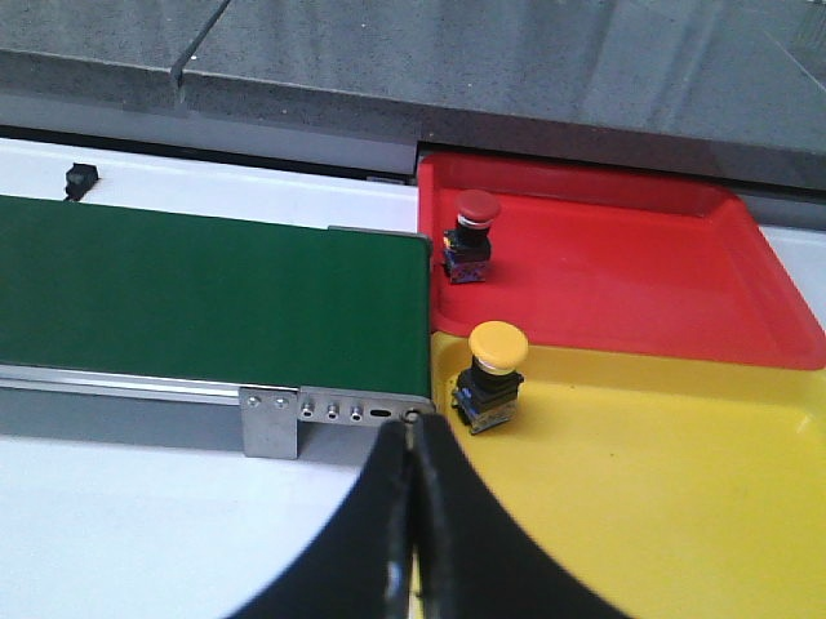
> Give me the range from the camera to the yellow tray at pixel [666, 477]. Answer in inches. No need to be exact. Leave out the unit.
17
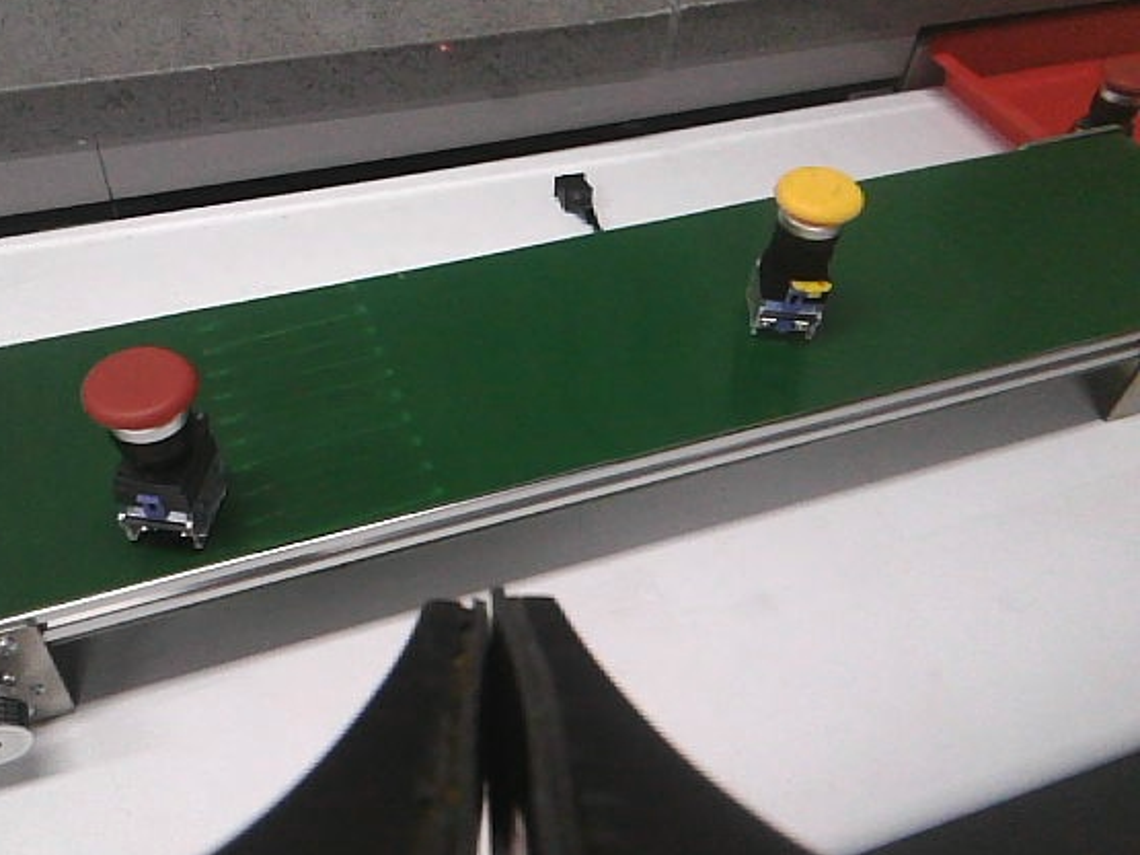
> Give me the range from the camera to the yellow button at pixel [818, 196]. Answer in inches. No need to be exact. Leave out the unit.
17
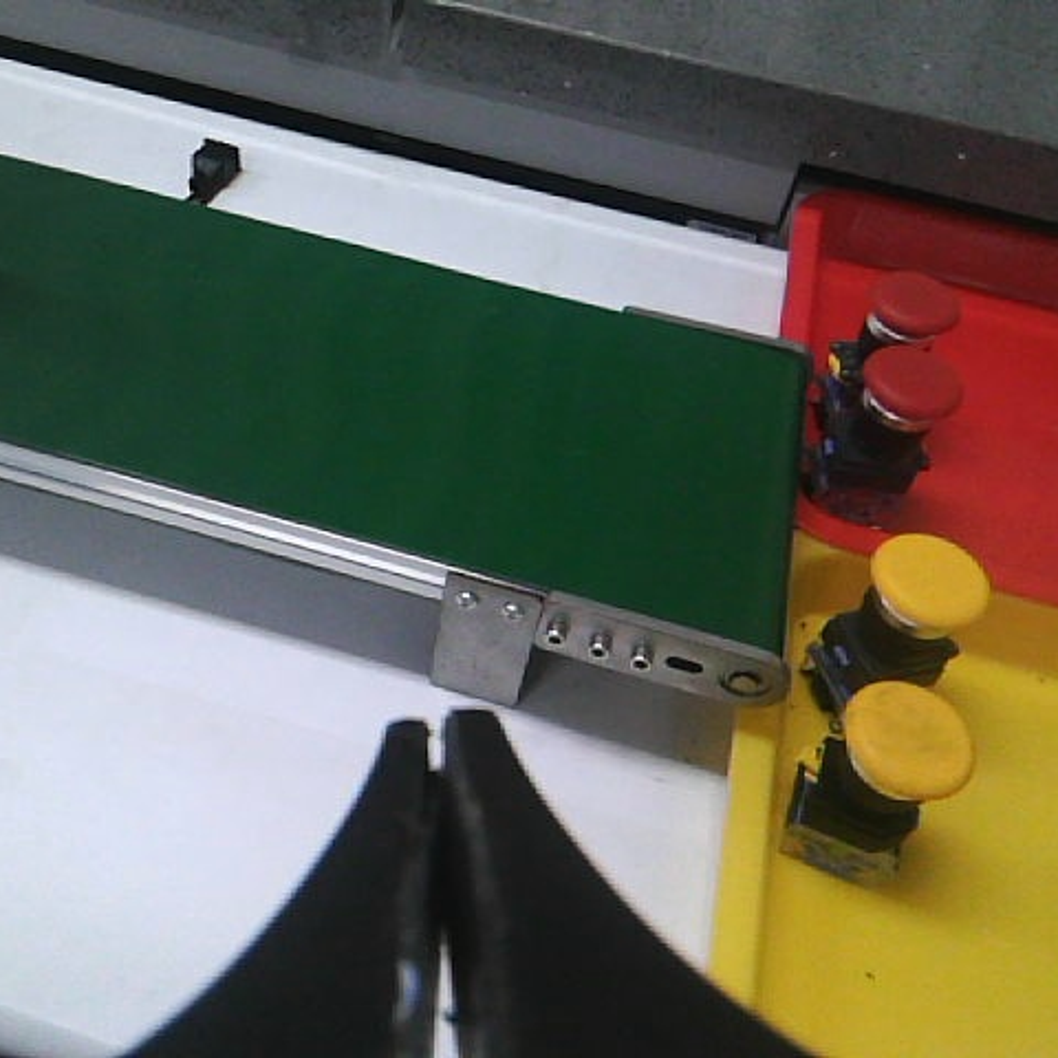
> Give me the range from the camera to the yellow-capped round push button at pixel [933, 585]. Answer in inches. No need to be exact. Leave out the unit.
14
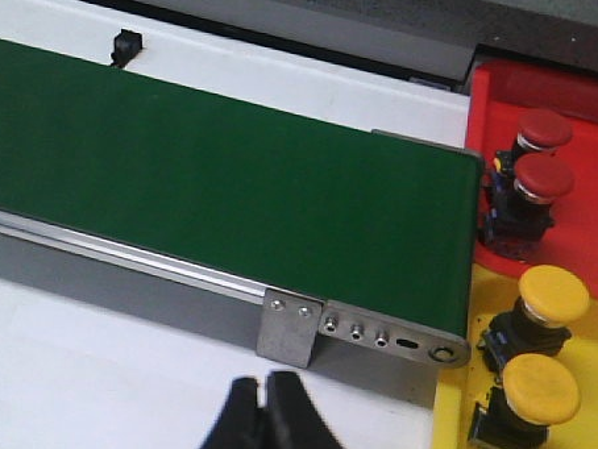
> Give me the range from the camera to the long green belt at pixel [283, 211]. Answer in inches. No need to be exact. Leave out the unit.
15
